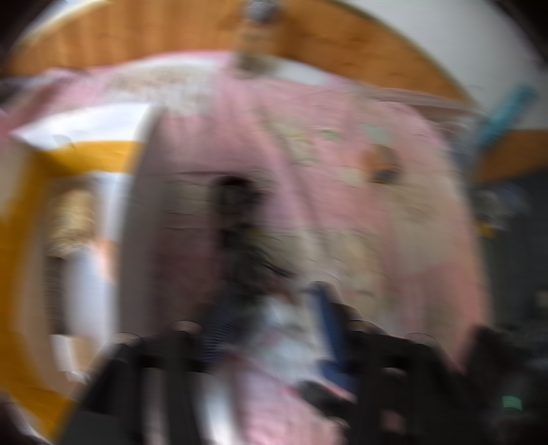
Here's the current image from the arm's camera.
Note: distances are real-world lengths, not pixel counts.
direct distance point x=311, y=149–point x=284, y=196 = 0.108 m.
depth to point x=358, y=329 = 0.075 m.
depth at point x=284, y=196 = 0.270 m.
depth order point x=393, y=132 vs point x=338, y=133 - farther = Point x=393, y=132.
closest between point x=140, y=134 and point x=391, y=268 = Point x=140, y=134.
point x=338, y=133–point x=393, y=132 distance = 0.214 m.
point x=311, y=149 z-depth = 0.315 m.
